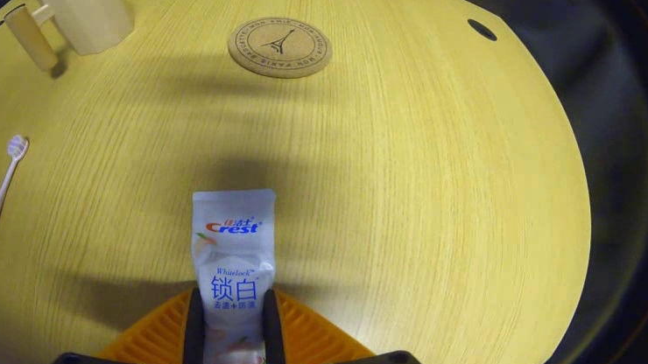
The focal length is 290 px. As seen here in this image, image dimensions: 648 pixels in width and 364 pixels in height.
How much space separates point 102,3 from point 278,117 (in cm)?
21.1

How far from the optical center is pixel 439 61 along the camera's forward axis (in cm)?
26.9

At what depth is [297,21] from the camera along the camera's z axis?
0.813 ft

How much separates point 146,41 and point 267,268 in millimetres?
259

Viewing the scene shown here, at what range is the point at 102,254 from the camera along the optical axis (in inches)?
5.19

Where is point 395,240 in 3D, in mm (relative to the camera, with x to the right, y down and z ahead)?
(50, 43, 181)

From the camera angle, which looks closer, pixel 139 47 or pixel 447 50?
pixel 139 47

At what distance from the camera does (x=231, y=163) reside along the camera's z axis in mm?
176

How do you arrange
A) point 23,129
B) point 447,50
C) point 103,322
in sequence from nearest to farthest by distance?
point 103,322 < point 23,129 < point 447,50

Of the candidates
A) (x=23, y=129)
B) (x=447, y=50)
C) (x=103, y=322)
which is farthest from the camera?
(x=447, y=50)

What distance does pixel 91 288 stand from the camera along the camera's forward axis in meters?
0.121

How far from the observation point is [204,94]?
19.2 cm

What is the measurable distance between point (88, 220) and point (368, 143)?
20.7 centimetres

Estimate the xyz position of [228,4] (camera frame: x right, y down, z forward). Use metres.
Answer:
(-0.088, -0.228, 0.246)

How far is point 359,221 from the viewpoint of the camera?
0.181 metres

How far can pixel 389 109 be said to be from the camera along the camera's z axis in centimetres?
22.2

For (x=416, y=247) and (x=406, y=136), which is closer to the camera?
(x=416, y=247)

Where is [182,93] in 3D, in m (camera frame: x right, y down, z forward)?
(-0.106, -0.080, 0.189)

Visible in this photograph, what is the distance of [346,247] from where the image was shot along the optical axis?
6.79 inches

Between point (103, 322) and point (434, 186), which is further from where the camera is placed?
point (434, 186)

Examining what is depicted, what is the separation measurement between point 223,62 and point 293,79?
6.3 cm

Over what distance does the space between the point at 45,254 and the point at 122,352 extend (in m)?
0.134

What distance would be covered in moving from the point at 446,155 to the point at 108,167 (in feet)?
0.850
